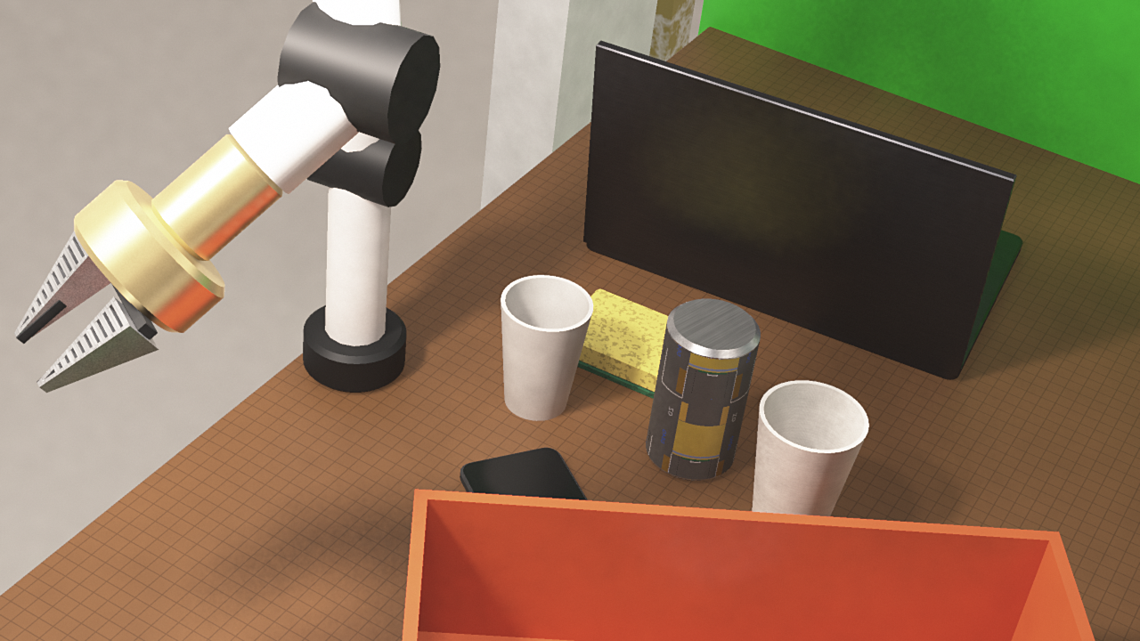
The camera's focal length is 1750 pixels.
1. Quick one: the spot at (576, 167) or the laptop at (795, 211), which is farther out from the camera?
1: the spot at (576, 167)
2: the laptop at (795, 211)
1
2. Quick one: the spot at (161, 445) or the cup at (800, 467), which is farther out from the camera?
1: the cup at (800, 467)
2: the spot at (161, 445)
2
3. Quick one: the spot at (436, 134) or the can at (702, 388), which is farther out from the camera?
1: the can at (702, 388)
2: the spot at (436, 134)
2
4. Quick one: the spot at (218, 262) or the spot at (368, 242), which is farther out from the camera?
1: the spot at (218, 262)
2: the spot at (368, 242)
1
